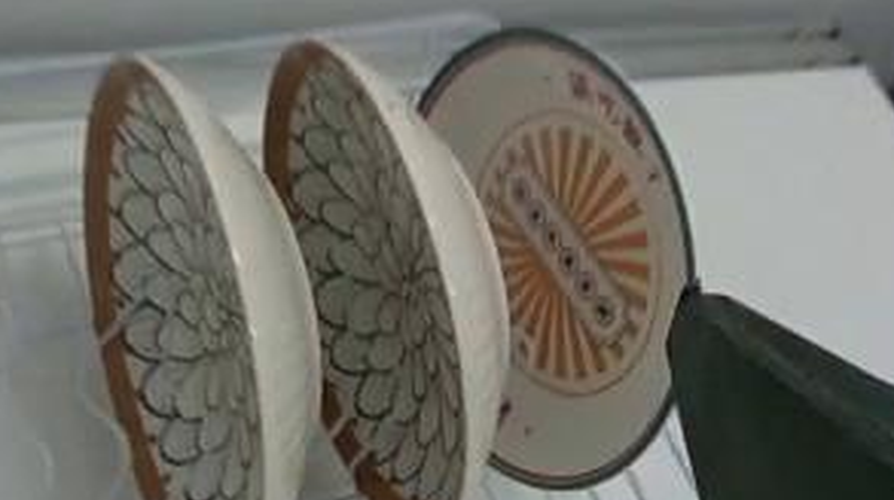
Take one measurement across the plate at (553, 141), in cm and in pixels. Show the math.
Actual size: about 18.7 cm
Edges: (528, 32), (615, 472)
Size in pixels = sqrt((615 - 528)^2 + (472 - 32)^2) = 449 px
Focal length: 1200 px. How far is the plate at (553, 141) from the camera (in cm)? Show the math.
Depth = focal length * actual size / size in pixels = 1200 * 18.7 / 449 = 50.0 cm
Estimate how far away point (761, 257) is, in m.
0.713
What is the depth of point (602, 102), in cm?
47.5
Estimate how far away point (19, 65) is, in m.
0.637
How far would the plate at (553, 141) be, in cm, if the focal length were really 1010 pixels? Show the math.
Depth = focal length * actual size / size in pixels = 1010 * 18.7 / 449 = 42.1 cm
